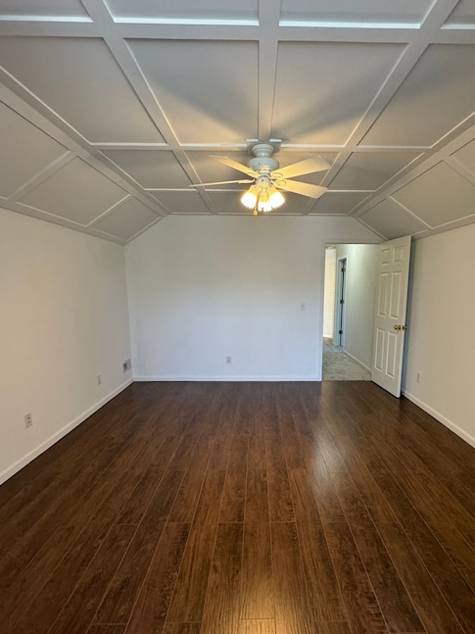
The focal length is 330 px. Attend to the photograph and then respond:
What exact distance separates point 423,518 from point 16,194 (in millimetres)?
3620

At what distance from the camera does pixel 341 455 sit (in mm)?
2796

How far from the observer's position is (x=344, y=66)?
5.22 feet

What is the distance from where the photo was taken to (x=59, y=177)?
2.77 m

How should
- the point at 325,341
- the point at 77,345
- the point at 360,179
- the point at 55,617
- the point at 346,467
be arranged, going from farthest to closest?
the point at 325,341 → the point at 77,345 → the point at 360,179 → the point at 346,467 → the point at 55,617

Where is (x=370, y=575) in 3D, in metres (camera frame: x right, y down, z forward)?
(0.70, 1.36, 1.58)

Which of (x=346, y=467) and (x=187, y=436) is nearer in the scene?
(x=346, y=467)

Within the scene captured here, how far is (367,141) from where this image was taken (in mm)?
2286

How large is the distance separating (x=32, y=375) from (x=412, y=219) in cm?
406

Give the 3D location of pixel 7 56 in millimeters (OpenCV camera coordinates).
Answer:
(-982, -1117, 1625)

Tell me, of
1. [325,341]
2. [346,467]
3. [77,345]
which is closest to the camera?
[346,467]

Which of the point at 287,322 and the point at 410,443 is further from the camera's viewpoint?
the point at 287,322

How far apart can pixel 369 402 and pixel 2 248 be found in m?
4.03

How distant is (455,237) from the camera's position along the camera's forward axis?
10.7ft

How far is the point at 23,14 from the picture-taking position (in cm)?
142

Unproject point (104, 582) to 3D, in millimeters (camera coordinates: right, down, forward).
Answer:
(-670, 1359, 1653)

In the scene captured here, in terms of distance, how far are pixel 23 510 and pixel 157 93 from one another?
2.69m

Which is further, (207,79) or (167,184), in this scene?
(167,184)

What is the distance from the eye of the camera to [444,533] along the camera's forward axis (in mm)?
1831

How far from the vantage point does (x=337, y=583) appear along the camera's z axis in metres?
1.55

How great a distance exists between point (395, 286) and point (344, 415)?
1.93 meters

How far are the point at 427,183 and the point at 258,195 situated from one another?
1.57 meters

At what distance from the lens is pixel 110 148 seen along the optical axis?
8.44 ft
